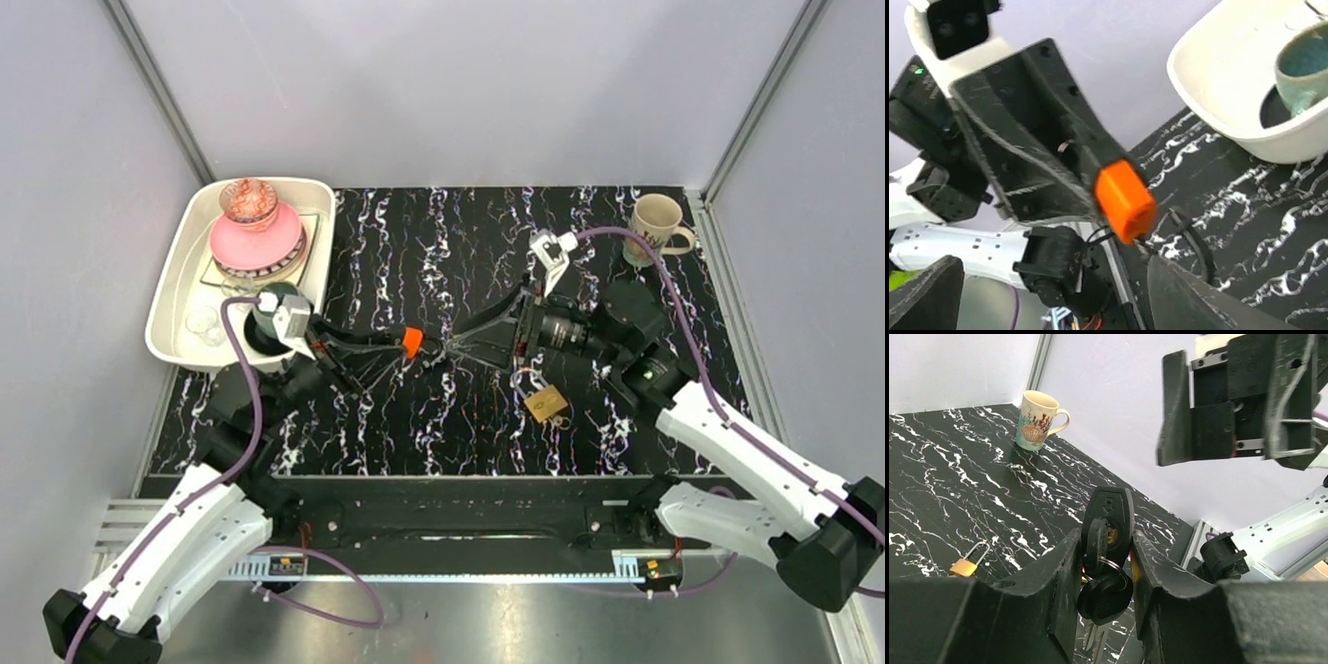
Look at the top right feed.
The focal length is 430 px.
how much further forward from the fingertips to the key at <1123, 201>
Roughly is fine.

4 cm

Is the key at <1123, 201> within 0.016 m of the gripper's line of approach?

no

